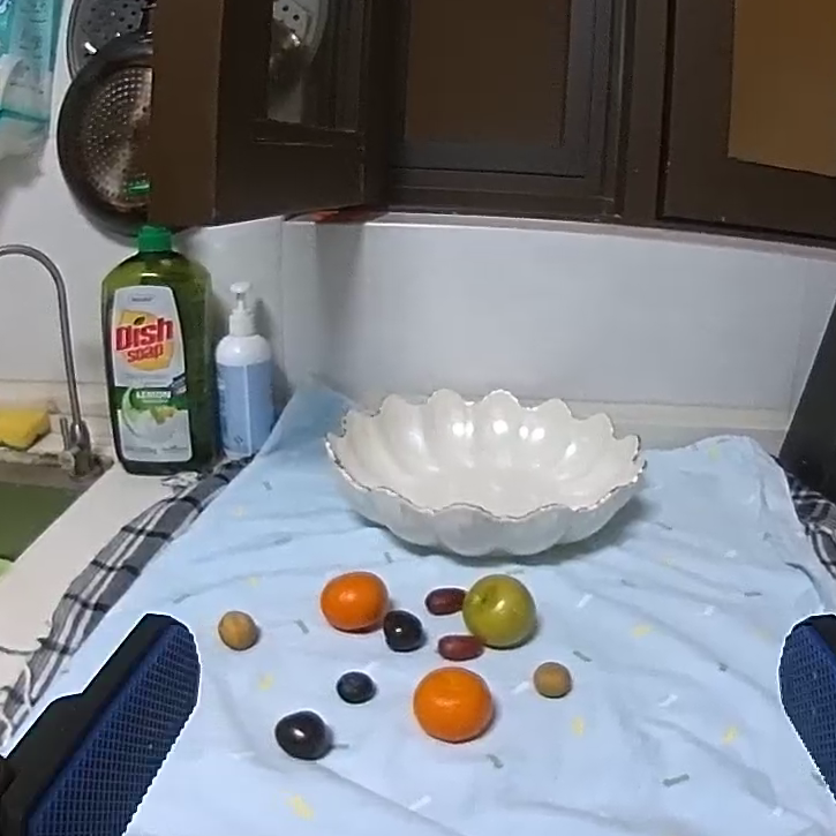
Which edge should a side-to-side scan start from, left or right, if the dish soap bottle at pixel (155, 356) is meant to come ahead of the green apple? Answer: left
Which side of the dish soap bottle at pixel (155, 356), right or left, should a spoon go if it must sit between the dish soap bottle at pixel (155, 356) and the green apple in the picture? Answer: right
